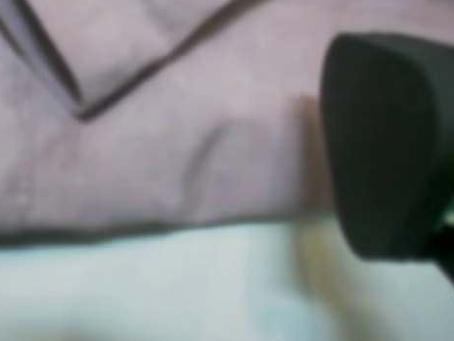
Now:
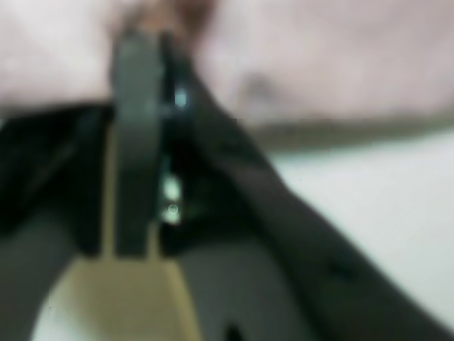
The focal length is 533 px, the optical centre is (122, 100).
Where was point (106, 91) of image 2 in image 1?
moved
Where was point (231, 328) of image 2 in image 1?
on the gripper
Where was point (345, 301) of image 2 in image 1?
on the gripper
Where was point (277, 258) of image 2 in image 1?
on the gripper
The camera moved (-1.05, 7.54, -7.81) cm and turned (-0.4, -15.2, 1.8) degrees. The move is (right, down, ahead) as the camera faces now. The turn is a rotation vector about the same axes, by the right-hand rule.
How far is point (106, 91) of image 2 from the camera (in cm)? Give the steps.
Match in image 1: it moved, so can't triangulate
Depth by eye ≈ 9.9 cm
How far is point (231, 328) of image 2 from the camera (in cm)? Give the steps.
Match in image 1: it moves with the camera, so can't triangulate
Depth by eye ≈ 7.9 cm
